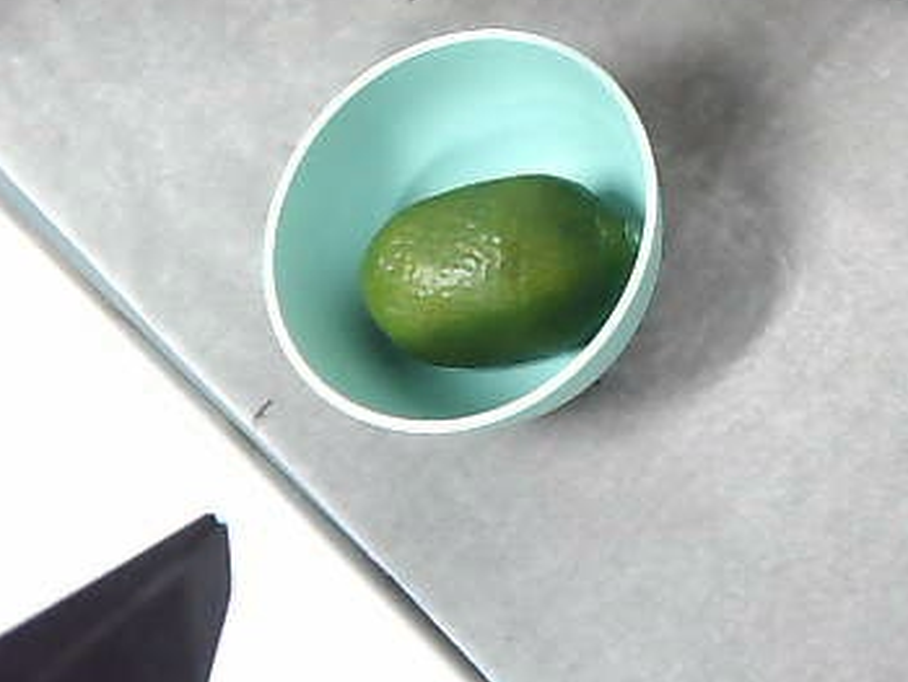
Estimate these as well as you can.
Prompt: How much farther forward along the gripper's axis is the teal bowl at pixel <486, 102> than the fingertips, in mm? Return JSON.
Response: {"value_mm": 258}

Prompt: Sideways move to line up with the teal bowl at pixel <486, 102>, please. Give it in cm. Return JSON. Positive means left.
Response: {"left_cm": 2.9}

